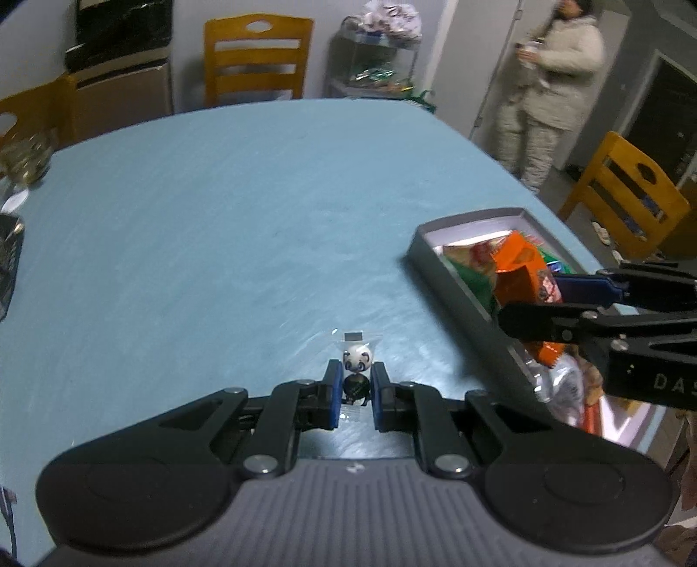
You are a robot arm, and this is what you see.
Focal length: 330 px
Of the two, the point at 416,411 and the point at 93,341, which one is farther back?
The point at 93,341

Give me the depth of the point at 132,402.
7.0in

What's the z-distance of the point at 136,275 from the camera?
9.5in

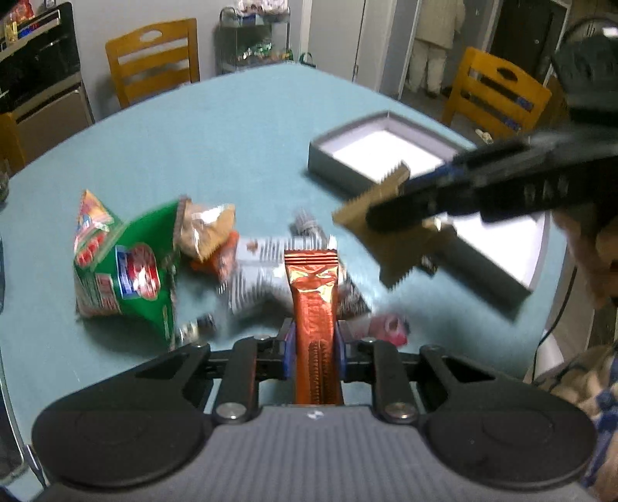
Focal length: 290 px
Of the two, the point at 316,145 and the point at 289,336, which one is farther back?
The point at 316,145

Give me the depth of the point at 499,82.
30.5in

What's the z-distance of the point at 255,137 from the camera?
15.1in

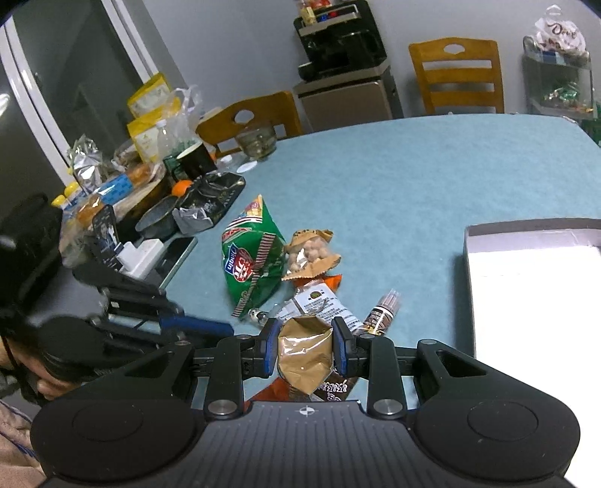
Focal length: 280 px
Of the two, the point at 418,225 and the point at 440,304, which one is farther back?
The point at 418,225

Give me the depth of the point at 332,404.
2.3in

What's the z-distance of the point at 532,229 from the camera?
8.3in

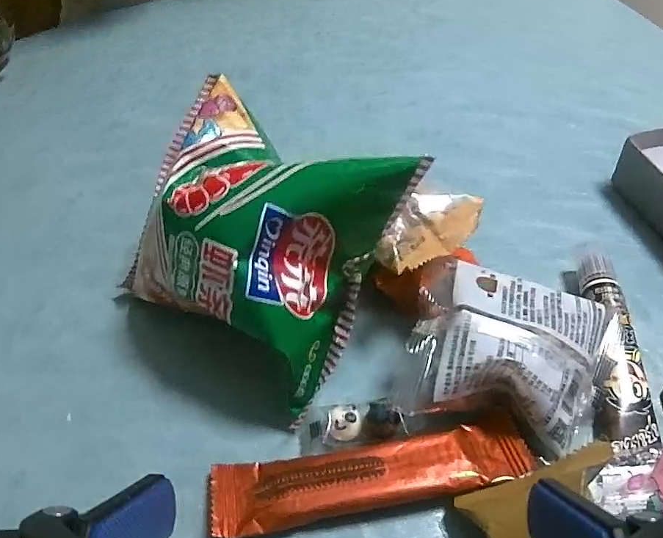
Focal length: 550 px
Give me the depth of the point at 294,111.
14.7in

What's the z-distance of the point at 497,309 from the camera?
8.0in

